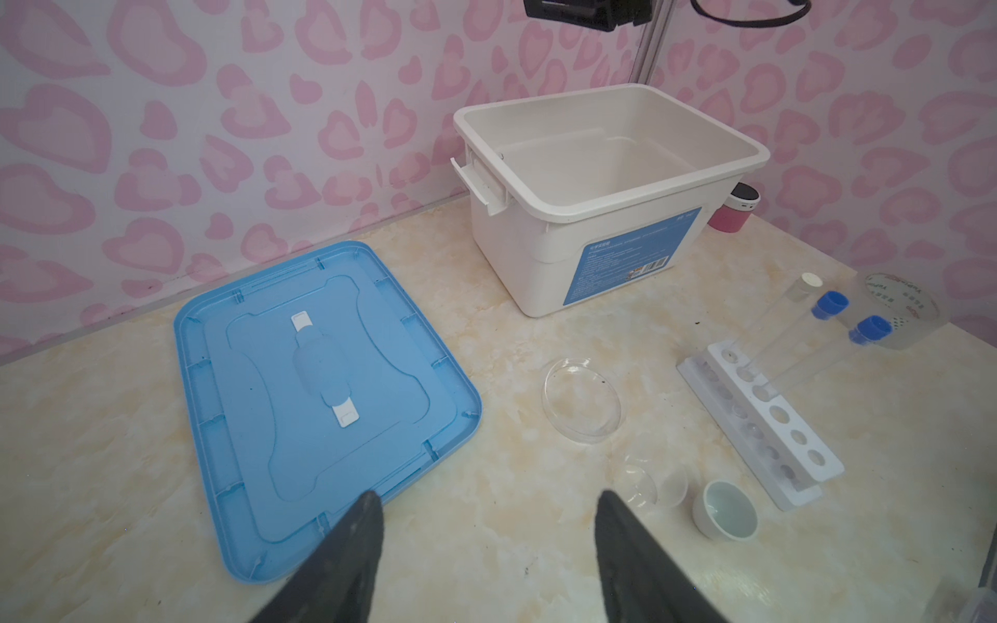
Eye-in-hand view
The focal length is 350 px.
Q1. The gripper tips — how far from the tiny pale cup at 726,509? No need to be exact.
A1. 33 cm

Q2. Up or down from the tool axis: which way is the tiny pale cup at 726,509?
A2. down

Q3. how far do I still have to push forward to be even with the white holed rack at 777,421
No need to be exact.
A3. 19 cm

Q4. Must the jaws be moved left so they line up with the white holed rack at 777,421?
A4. no

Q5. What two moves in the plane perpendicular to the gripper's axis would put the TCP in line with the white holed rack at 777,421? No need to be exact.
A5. 28 cm to the right, 15 cm down

